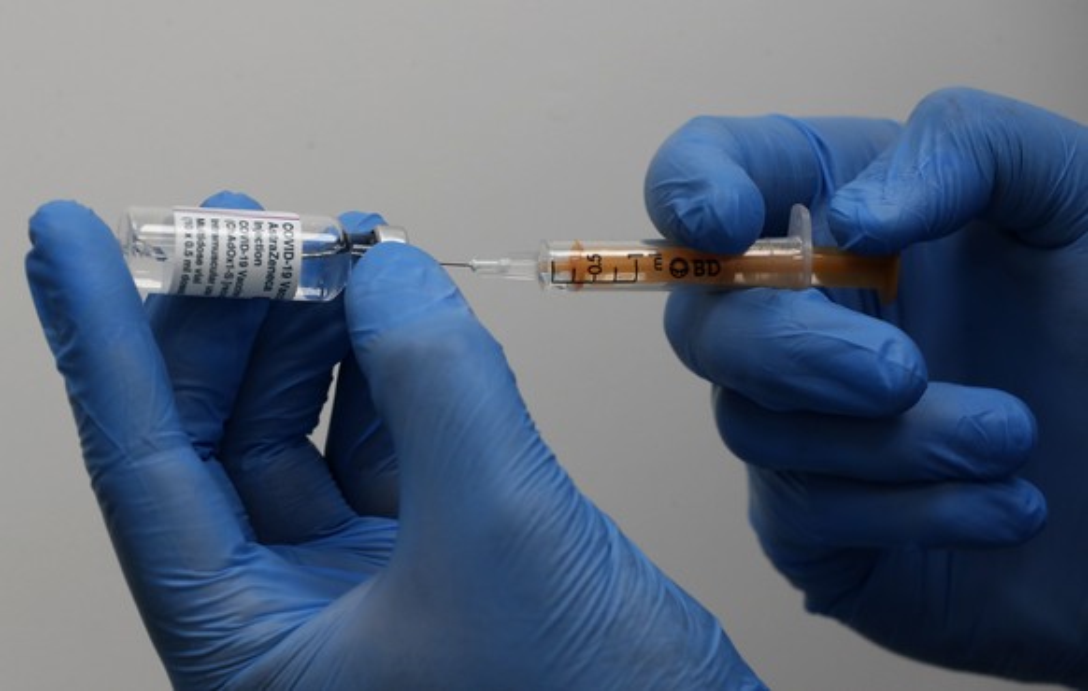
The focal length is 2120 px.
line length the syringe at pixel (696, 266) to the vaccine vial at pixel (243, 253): 94 millimeters.
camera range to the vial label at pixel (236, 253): 399 millimeters.
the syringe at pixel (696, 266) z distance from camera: 434 millimeters.
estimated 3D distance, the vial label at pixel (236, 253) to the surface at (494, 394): 58 millimeters.
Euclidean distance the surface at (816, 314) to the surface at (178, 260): 129 millimeters.
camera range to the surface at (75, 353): 390 millimeters.
